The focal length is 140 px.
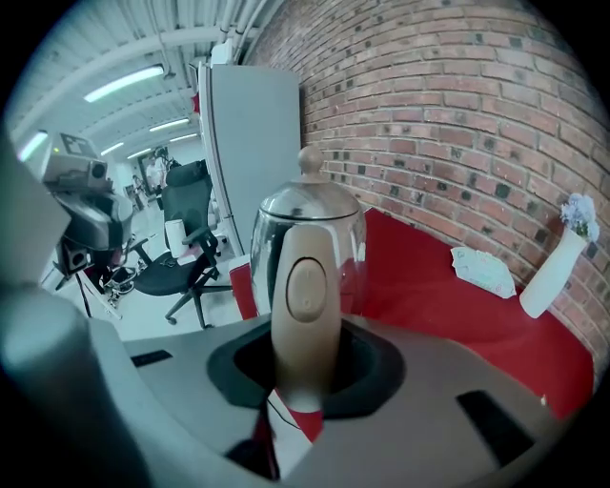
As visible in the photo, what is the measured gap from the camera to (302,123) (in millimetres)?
820

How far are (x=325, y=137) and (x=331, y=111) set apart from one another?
0.151m

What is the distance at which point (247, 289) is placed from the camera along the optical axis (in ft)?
0.931

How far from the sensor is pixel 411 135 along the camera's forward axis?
14.60 inches

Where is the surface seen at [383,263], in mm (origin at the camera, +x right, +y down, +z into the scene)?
(196, 55, 338)

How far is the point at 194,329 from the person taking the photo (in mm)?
806

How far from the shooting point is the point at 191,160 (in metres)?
3.835

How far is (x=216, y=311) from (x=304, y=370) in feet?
4.011

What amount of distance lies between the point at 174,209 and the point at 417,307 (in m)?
1.531

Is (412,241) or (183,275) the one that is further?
(183,275)

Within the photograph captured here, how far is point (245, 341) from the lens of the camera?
62 millimetres

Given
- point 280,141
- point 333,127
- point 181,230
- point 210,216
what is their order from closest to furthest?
1. point 333,127
2. point 280,141
3. point 181,230
4. point 210,216

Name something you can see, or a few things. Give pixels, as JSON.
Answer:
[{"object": "kettle", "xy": [314, 220]}]

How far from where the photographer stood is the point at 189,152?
3695mm

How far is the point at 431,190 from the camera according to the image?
0.390 m

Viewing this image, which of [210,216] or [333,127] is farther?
[210,216]

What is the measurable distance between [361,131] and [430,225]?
19.27 inches

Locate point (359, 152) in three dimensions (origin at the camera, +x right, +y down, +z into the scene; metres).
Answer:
(0.246, -0.414, 0.577)
